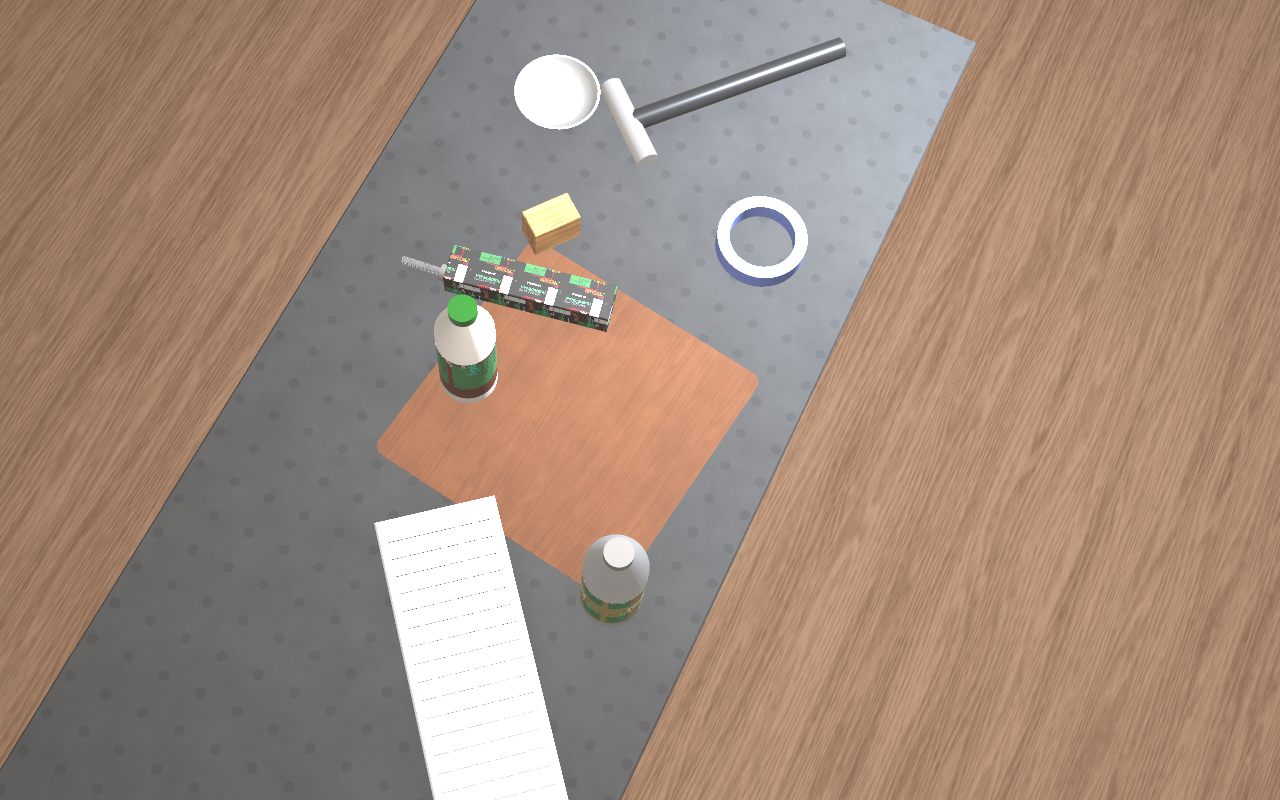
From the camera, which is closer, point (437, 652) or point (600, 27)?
point (437, 652)

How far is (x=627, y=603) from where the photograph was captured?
1624 mm

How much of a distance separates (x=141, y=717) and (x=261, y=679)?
0.123 m

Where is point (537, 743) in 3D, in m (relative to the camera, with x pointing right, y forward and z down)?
(-0.104, 1.646, 0.347)

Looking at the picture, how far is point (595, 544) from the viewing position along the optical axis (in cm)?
160.9

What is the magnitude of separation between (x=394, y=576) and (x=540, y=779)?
0.852 feet

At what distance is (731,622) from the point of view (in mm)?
2552

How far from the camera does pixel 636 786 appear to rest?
2453 mm

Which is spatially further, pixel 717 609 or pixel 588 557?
pixel 717 609

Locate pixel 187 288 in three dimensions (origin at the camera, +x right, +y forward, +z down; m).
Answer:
(-0.748, 2.693, -0.184)

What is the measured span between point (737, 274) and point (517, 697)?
1.766 feet

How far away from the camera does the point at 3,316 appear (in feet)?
8.712

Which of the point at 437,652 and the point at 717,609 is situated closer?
the point at 437,652

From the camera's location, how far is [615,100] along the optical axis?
6.258 feet

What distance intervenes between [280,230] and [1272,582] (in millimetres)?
1730

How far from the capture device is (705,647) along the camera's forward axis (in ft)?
8.318

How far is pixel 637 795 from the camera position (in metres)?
2.449
